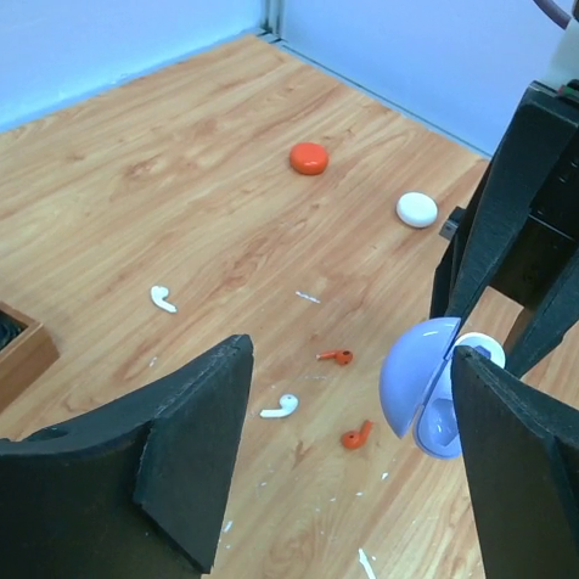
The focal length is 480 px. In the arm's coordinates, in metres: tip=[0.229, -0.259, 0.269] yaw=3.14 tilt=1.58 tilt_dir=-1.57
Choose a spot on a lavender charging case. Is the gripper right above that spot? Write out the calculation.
Lavender charging case: pixel (414, 387)
Where the gripper would land: (294, 543)
Error right in the picture ≈ 0.025 m
Error up in the picture ≈ -0.003 m
Picture right, in the arm's axes = (cos(yaw), sin(yaw)) = (cos(3.14), sin(3.14)) = (-1.000, 0.002)
Picture up, in the arm's axes = (-sin(yaw), cos(yaw)) = (-0.002, -1.000)
Move = error right · picture right + error up · picture up = 0.025 · (-1.000, 0.002) + (-0.003) · (-0.002, -1.000) = (-0.025, 0.003) m
New position = tip + move = (0.229, -0.259) + (-0.025, 0.003) = (0.204, -0.256) m
Length of the move = √((-0.025)² + 0.003²) = 0.025 m
Lined up (within 0.02 m)? 0.025 ≥ 0.02, so no
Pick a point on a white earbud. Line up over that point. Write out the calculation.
White earbud: pixel (290, 402)
Where the gripper would land: (294, 543)
Error right in the picture ≈ -0.014 m
Error up in the picture ≈ 0.107 m
Picture right, in the arm's axes = (cos(yaw), sin(yaw)) = (cos(3.14), sin(3.14)) = (-1.000, 0.002)
Picture up, in the arm's axes = (-sin(yaw), cos(yaw)) = (-0.002, -1.000)
Move = error right · picture right + error up · picture up = -0.014 · (-1.000, 0.002) + 0.107 · (-0.002, -1.000) = (0.014, -0.107) m
New position = tip + move = (0.229, -0.259) + (0.014, -0.107) = (0.243, -0.366) m
Length of the move = √(0.014² + (-0.107)²) = 0.108 m
Lined up before moving (within 0.02 m)? 0.108 ≥ 0.02, so no
